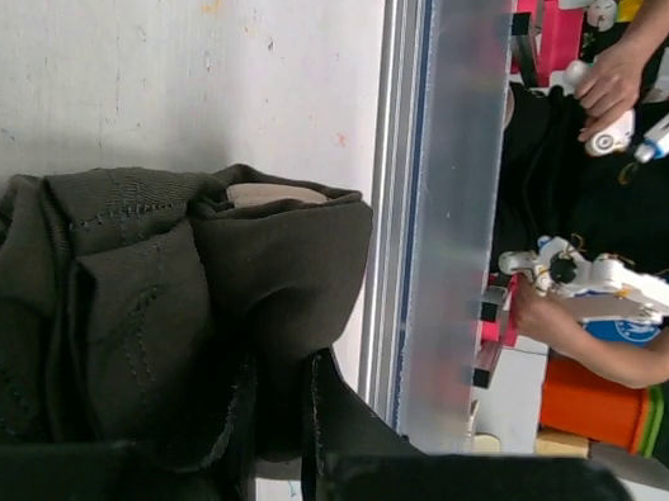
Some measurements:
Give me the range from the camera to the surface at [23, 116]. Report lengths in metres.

The camera is 0.089 metres from the surface at [23, 116].

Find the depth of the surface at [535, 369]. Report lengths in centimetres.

Its depth is about 161.1 centimetres.

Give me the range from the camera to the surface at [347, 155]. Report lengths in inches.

9.3 inches.

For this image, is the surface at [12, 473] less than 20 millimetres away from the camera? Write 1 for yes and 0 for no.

0

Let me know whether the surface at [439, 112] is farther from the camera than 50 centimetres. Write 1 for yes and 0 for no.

0

